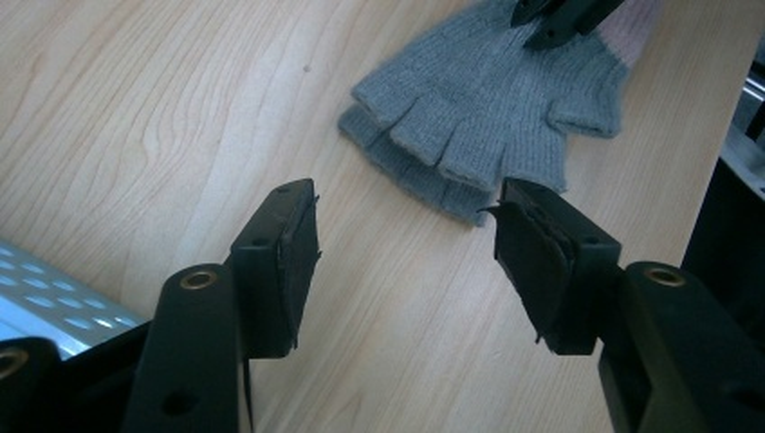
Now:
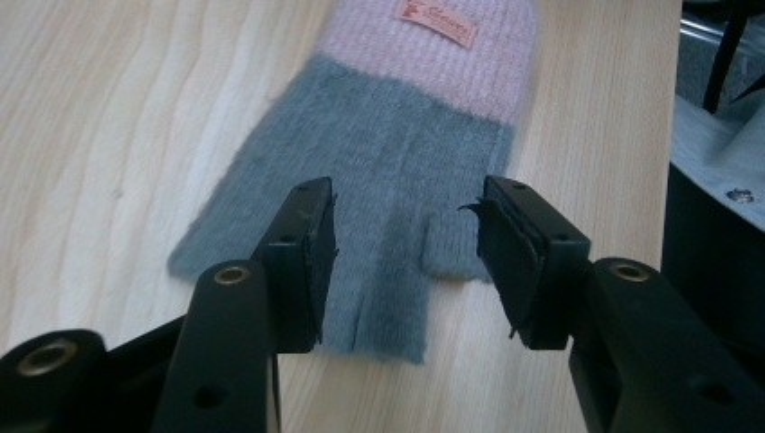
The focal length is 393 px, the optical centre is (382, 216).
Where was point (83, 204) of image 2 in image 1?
[281, 70]
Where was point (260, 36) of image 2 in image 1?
out of view
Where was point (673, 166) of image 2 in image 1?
[721, 162]
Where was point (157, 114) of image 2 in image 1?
[344, 20]
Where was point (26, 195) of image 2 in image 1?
[243, 53]
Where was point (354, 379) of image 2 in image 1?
[452, 242]
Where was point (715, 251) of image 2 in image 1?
[740, 230]
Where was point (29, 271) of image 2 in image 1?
[238, 106]
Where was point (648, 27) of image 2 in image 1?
[730, 48]
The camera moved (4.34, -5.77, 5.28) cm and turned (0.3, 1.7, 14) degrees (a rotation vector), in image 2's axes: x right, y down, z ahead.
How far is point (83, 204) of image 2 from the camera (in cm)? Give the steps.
In image 1: (281, 70)
Lens distortion: small
With the camera's turn undone = (281, 70) rotated by (-0.3, -1.7, -14) degrees = (236, 101)
Shift in x = 236 - 83 = 153 px
Pixels from centre = 236 - 382 = -146 px
Depth = (focal length × move right - pixels from centre × move ahead) / shift = (393 × 4.34 - (-146) × 5.28) / 153 = (1705.62 - (-770.88)) / 153 = 2476.5 / 153 = 16.2 cm
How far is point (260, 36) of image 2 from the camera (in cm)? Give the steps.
In image 1: out of view, so can't triangulate
Depth by eye ≈ 18.4 cm
